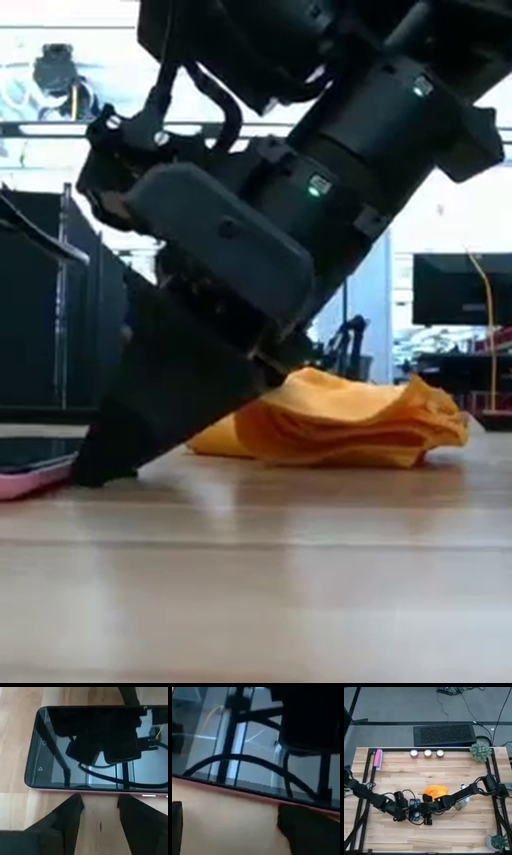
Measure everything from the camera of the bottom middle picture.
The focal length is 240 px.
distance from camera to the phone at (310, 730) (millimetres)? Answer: Looks like 118 millimeters.
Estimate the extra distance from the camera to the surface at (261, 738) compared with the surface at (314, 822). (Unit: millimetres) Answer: About 30 millimeters.
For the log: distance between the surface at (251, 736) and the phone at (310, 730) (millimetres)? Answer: It's about 27 millimeters.
